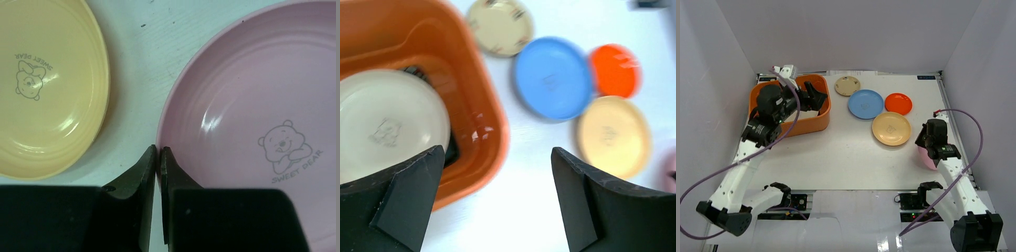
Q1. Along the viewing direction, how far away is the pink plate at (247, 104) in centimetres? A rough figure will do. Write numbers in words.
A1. Sixteen centimetres.

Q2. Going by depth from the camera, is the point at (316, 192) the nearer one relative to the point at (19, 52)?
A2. Yes.

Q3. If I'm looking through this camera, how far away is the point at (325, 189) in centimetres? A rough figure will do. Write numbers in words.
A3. Sixteen centimetres.

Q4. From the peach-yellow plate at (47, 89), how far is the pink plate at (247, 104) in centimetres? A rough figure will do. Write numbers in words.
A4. Nineteen centimetres.

